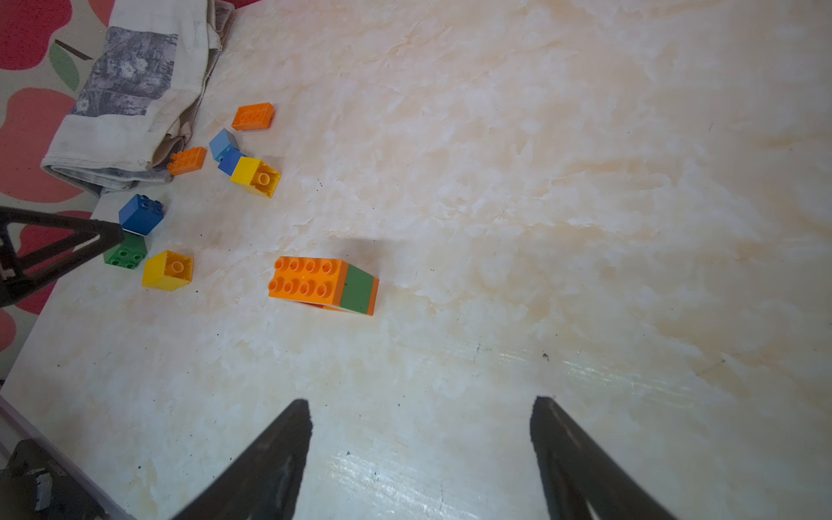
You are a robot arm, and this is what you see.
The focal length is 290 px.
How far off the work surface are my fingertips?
12.9 centimetres
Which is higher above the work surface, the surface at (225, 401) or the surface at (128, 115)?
the surface at (128, 115)
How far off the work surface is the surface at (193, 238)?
0.0 centimetres
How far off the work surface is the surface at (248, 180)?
2.8 centimetres
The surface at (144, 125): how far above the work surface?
4.7 centimetres
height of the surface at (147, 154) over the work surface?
3.9 centimetres
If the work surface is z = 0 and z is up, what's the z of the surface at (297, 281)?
5.8 centimetres
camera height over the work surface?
22.9 centimetres
